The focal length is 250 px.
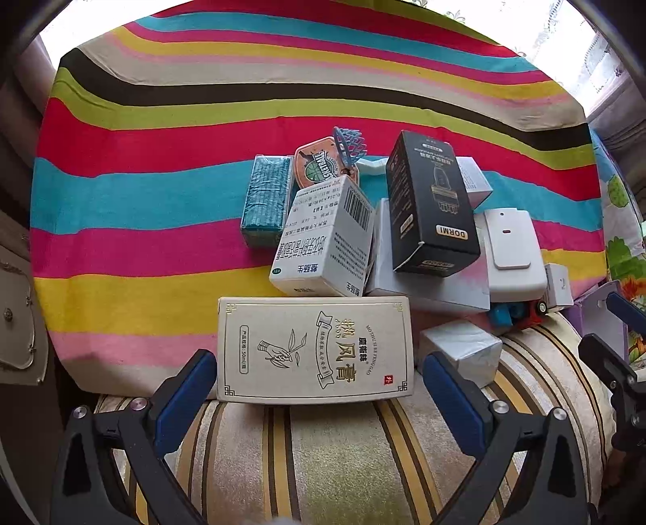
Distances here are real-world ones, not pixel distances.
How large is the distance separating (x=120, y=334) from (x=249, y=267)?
113 mm

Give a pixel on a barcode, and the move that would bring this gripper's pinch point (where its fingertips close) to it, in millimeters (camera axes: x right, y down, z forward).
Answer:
(357,208), offset (24, -78, 15)

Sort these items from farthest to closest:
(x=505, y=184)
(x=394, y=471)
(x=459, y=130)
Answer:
(x=459, y=130) > (x=505, y=184) > (x=394, y=471)

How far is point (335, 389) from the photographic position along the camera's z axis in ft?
0.349

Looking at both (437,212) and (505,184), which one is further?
(505,184)

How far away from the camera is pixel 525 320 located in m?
0.154

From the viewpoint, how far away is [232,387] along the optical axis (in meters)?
0.103

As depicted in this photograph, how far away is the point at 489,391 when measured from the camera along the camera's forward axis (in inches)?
4.93

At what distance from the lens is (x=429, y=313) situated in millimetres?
168

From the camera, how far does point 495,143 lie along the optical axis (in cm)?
26.0

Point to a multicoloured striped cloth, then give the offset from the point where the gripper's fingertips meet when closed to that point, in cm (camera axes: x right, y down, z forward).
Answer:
[162, 202], offset (-13.7, -10.2, 5.0)

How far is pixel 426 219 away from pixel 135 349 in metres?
0.200

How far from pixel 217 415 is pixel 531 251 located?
26.0 centimetres

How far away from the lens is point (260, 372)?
10.6 cm

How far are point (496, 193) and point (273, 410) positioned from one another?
307 mm

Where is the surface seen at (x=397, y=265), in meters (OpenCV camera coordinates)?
(0.044, -0.008, 0.133)

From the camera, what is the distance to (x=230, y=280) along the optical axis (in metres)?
0.170

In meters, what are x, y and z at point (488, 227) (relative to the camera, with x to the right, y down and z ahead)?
(0.148, -0.045, 0.176)

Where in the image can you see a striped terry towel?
[161, 249]

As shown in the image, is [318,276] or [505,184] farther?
[505,184]
